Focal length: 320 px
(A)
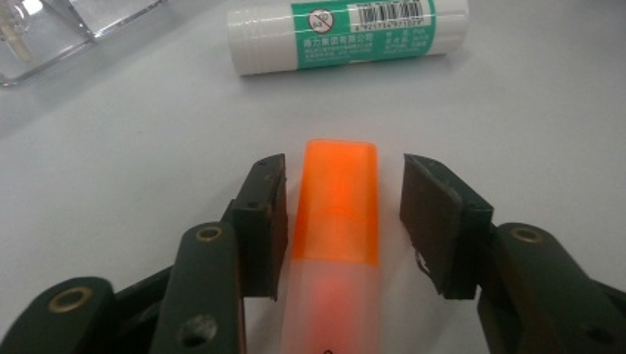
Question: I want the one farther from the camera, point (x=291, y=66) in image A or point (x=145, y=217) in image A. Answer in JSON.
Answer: {"result": "point (x=291, y=66) in image A"}

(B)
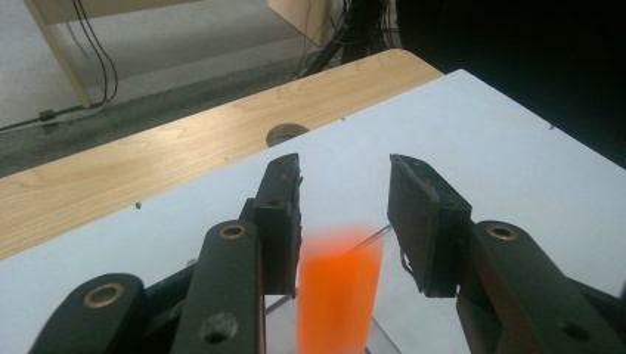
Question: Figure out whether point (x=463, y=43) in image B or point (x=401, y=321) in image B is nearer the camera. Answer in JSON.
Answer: {"result": "point (x=401, y=321) in image B"}

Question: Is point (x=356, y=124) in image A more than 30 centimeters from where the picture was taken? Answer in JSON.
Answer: {"result": false}

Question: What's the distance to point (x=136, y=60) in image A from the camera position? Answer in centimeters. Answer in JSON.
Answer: {"result_cm": 14.5}

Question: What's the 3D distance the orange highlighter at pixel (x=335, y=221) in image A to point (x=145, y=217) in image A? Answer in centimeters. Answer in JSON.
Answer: {"result_cm": 6.5}

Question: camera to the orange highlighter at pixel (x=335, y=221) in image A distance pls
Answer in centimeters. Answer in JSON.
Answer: {"result_cm": 9.1}

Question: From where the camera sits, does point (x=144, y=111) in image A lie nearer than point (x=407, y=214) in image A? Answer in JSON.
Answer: {"result": false}

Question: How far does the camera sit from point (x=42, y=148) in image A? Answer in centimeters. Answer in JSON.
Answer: {"result_cm": 12.2}

